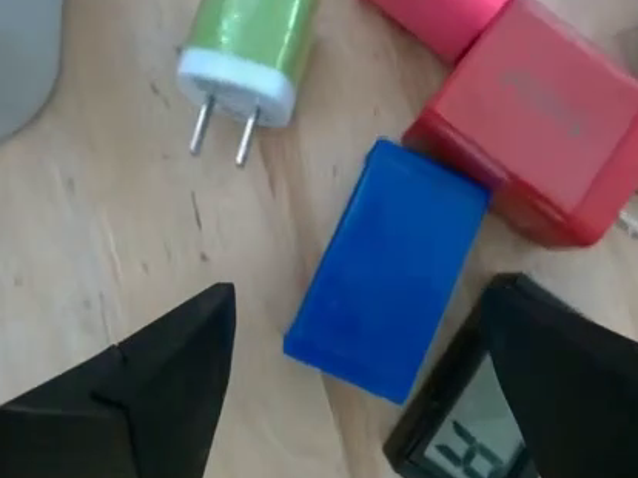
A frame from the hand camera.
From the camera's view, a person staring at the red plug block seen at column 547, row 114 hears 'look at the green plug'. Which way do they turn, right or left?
Left
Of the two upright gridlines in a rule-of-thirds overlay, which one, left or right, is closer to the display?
Right
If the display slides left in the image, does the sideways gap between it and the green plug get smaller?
Yes
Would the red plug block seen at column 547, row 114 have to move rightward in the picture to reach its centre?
No
